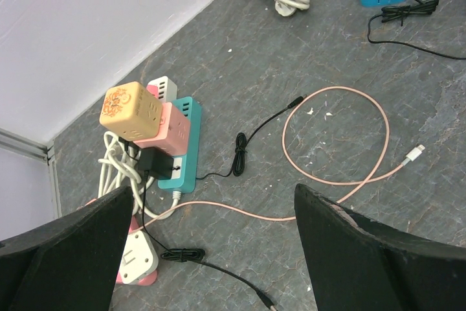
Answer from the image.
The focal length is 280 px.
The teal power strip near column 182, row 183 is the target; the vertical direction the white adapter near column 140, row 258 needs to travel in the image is up.
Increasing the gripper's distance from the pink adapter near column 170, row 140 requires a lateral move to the right.
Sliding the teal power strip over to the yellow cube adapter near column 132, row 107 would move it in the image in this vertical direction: up.
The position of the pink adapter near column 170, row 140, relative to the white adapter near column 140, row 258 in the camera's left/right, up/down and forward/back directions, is 4 centimeters to the right, 16 centimeters up and 1 centimeter forward.
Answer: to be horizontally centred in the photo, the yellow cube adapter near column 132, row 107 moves right.
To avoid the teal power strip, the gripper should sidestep right.
